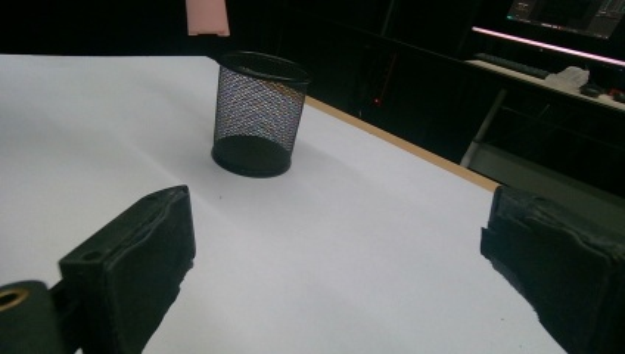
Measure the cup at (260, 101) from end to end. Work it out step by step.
Actual size ~ 12.2 cm
Edges: (256, 176), (264, 55)
Size in pixels = sqrt((264 - 256)**2 + (176 - 55)**2) = 121 px
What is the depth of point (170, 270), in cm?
7.5
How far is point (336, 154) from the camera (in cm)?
40.0
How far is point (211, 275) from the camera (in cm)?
19.9
